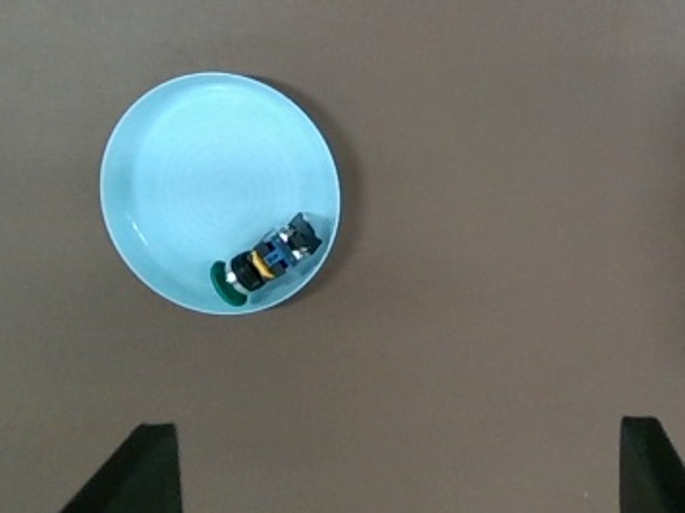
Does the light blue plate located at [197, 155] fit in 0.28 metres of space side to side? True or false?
true
